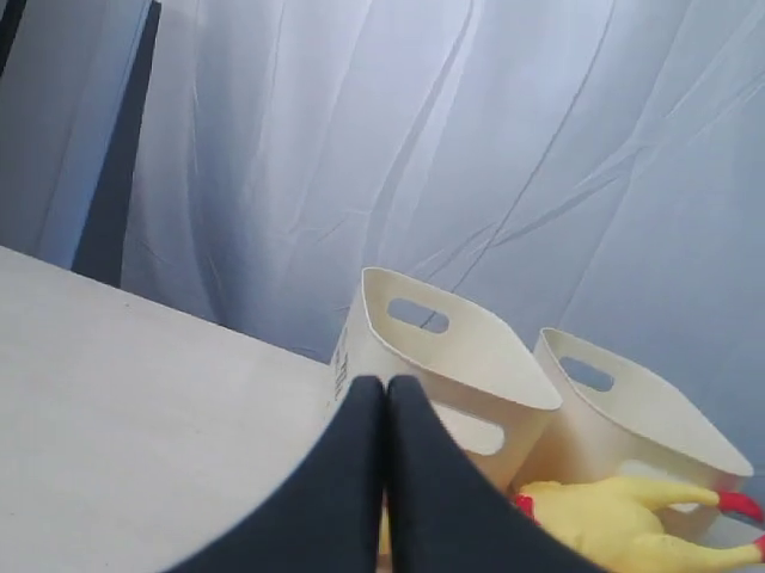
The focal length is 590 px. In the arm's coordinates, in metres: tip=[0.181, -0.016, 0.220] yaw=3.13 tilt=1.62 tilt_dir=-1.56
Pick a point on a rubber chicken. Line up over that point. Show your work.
Rubber chicken: at (606, 519)
Where the gripper would land: below the picture
Error right in the picture ≈ 0.262 m
Error up in the picture ≈ 0.265 m
Picture right, in the arm's axes = (cos(yaw), sin(yaw)) = (cos(3.13), sin(3.13)) = (-1.000, 0.012)
Picture up, in the arm's axes = (-sin(yaw), cos(yaw)) = (-0.012, -1.000)
Move = error right × picture right + error up × picture up = 0.262 × (-1.000, 0.012) + 0.265 × (-0.012, -1.000) = (-0.265, -0.262) m
Target = tip + move = (0.181, -0.016) + (-0.265, -0.262) = (-0.084, -0.278) m
Length of the move = √((-0.265)² + (-0.262)²) = 0.373 m
Already lined up (within 0.02 m)? 0.373 ≥ 0.02, so no
